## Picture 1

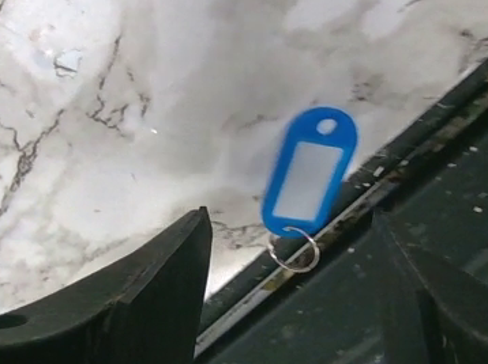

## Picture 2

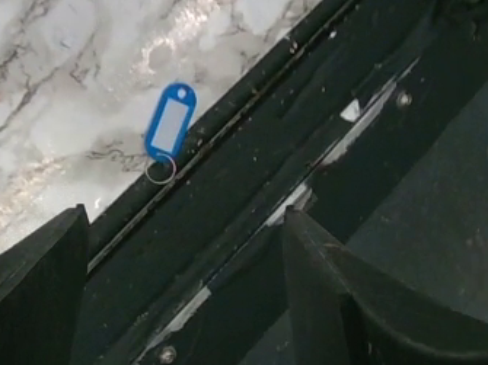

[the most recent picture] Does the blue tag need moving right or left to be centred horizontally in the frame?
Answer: right
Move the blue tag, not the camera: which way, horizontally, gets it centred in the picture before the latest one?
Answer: left
